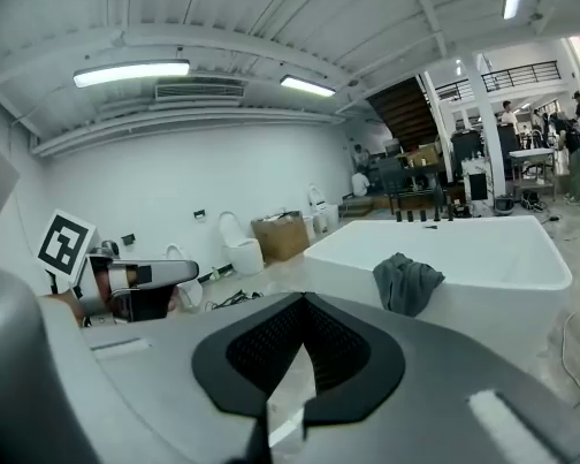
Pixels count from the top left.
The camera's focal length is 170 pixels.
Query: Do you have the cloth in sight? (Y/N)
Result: Y
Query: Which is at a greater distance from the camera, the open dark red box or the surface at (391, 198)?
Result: I can't answer that: there isn't an open dark red box in the photo.
